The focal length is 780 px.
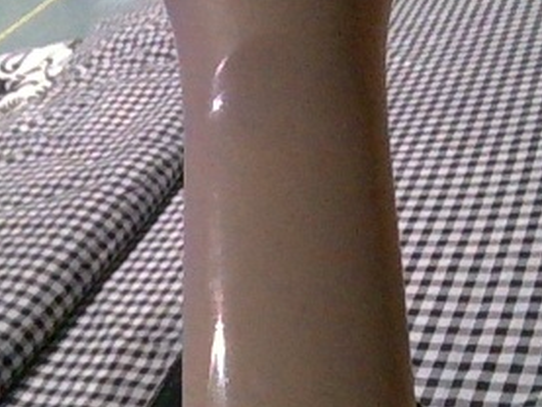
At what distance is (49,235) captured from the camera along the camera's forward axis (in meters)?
1.011

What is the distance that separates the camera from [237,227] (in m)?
0.076

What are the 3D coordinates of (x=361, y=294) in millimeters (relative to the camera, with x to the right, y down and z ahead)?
(8, 9, 74)

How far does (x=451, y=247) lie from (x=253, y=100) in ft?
2.512

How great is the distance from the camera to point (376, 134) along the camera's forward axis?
0.082 metres

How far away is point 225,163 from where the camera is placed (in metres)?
0.079

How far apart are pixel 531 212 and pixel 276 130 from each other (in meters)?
0.789

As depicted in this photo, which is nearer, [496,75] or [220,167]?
[220,167]

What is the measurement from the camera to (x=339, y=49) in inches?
3.31

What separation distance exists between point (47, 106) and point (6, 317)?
60.9 centimetres

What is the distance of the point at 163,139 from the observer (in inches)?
45.62

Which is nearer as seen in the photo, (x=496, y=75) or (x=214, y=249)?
(x=214, y=249)

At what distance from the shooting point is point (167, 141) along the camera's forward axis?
115.4cm

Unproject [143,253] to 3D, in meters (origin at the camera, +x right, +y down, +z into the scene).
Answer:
(-0.168, 0.066, 1.016)

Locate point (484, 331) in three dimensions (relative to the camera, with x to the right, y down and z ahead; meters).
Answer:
(0.186, 0.113, 0.700)

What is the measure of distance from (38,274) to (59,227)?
99mm

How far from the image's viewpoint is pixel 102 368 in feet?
2.783

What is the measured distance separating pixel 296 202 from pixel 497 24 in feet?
4.088

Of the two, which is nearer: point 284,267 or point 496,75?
point 284,267

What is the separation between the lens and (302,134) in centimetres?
7.9
